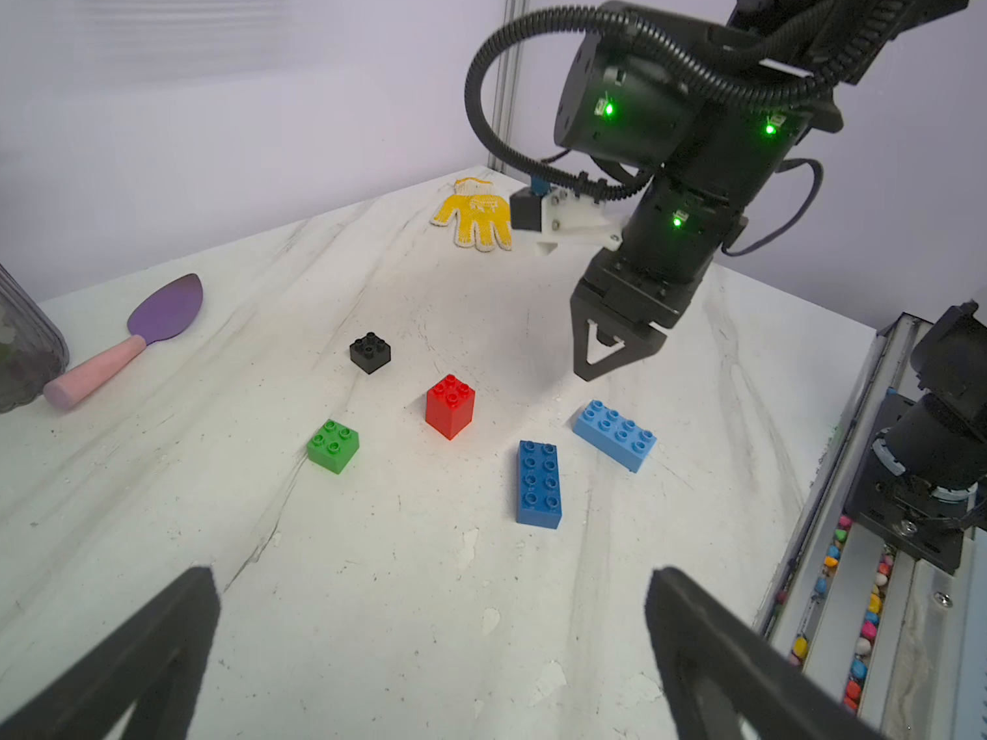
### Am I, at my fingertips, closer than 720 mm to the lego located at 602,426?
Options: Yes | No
Yes

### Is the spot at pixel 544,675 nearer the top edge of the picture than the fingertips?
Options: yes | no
no

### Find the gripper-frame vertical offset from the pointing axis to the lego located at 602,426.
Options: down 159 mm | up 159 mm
down 159 mm

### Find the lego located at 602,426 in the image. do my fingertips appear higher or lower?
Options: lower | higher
lower

